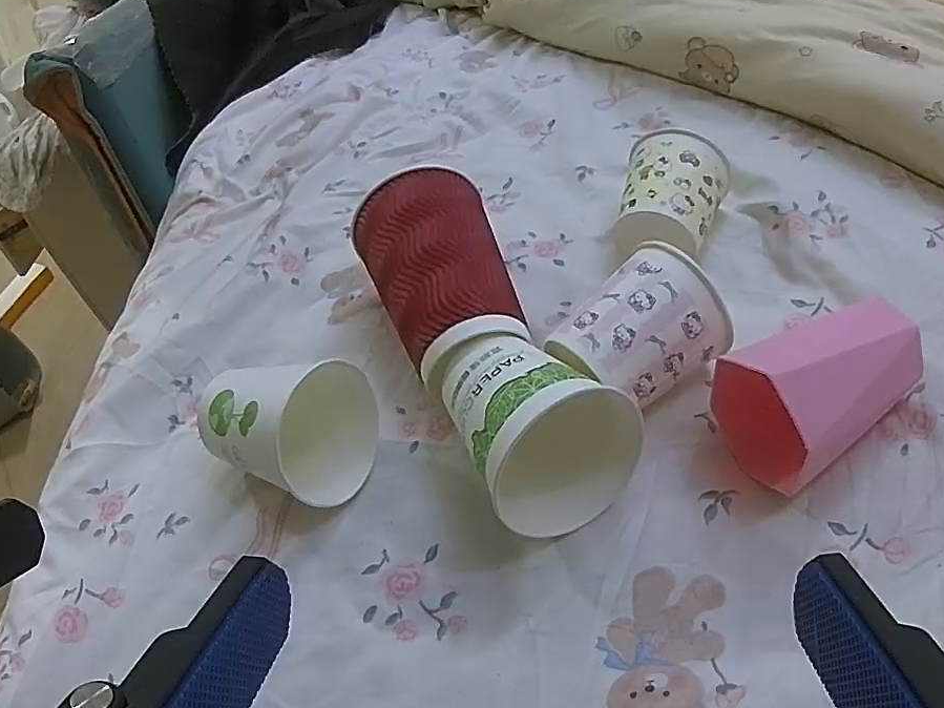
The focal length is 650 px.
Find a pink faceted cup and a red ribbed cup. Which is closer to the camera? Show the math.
Pink faceted cup: at (819, 387), depth ≈ 25.0 cm
Red ribbed cup: at (436, 271), depth ≈ 32.9 cm
Compare the depths: 25.0 < 32.9
Answer: pink faceted cup
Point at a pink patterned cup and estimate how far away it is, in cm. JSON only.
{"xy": [651, 324], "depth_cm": 28.7}
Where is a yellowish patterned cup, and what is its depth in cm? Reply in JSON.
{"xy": [672, 187], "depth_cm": 36.6}
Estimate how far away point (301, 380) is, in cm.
28.0
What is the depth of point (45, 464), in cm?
107.1
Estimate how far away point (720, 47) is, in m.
0.470
